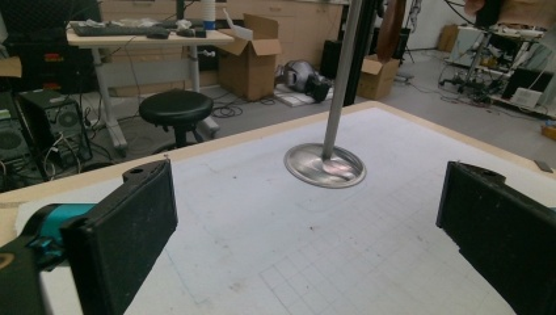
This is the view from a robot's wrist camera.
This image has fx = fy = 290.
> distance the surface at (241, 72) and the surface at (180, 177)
Just about 88 inches.
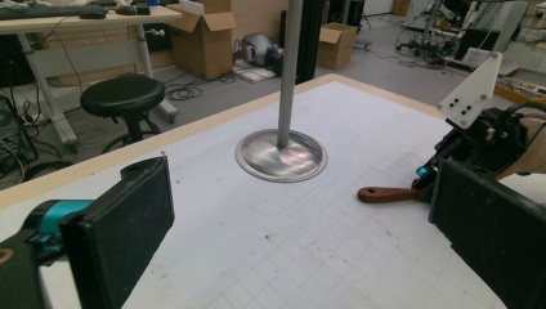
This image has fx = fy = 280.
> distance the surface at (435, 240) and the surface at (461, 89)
Just about 7 inches.
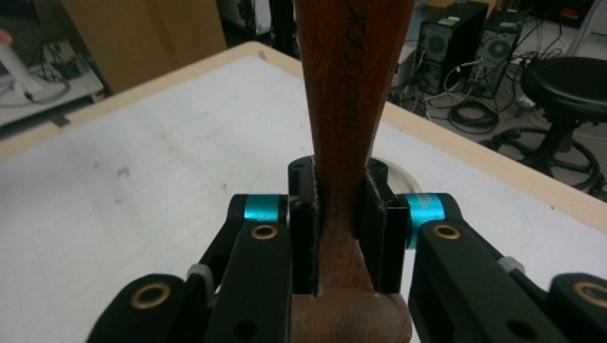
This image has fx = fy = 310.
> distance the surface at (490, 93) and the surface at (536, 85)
Just about 29 inches.
